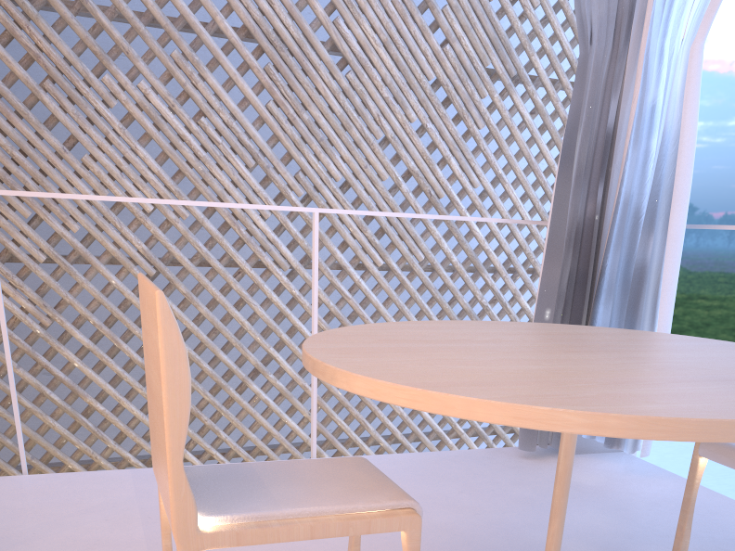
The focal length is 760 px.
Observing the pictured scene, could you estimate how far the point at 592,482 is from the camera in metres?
1.50

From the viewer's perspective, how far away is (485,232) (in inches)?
194

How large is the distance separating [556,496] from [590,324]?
870 millimetres

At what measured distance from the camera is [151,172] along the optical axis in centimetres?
309

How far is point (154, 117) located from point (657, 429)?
8.94ft

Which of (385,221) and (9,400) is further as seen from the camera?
(385,221)

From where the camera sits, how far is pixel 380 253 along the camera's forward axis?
136 inches

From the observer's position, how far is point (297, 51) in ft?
10.7

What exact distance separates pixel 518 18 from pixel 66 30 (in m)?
2.05

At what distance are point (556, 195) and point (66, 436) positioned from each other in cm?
212

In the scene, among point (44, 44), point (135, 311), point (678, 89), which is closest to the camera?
point (678, 89)

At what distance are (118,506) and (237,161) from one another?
205cm

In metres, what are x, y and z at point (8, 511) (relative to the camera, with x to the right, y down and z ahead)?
(-0.59, 0.37, 1.22)

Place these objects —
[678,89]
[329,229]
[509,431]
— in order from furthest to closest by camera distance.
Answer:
[509,431]
[329,229]
[678,89]

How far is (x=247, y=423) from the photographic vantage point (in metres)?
4.51

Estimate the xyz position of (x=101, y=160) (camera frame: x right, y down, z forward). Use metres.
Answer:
(-0.91, -0.36, 2.96)

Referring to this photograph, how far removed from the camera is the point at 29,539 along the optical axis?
1.10 meters

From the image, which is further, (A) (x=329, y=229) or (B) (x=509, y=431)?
(B) (x=509, y=431)

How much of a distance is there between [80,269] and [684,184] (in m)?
3.37

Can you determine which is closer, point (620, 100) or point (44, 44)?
point (620, 100)

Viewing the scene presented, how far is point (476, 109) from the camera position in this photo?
3599 millimetres

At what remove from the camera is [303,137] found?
10.8 feet

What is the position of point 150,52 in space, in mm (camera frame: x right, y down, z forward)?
(-743, -713, 3085)
